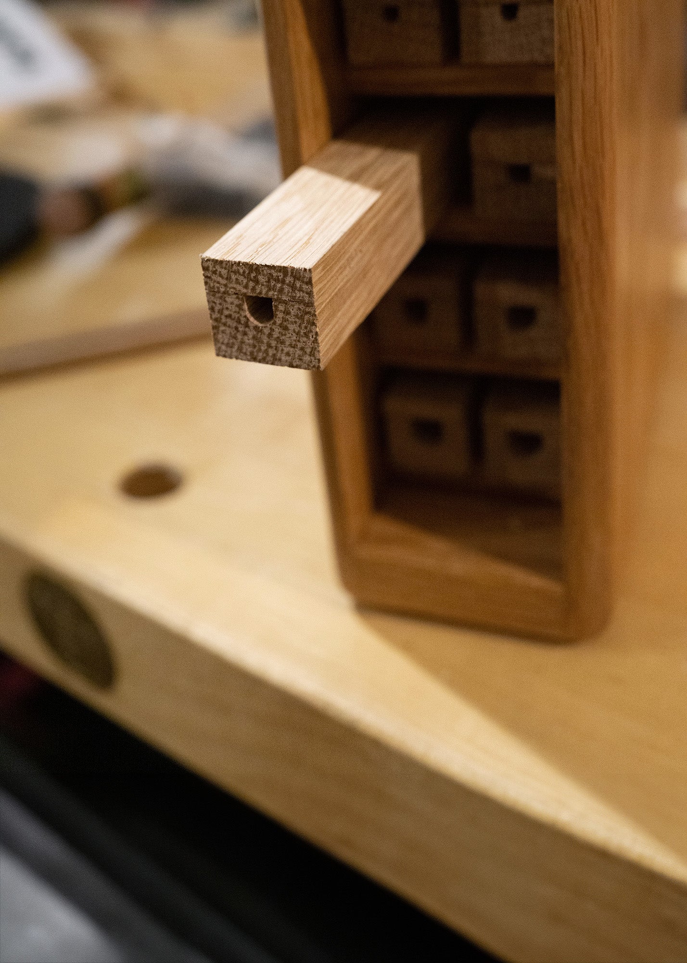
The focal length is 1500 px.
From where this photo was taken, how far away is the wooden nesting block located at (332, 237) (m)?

0.278 m.

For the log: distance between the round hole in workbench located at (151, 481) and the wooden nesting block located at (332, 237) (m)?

0.196 m.

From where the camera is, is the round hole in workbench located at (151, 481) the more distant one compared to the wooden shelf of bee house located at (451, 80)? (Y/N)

Y.

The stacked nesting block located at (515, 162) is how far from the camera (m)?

0.325 m.

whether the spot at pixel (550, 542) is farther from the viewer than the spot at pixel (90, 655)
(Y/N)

N.

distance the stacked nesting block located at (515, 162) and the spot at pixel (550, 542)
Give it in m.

0.097 m.

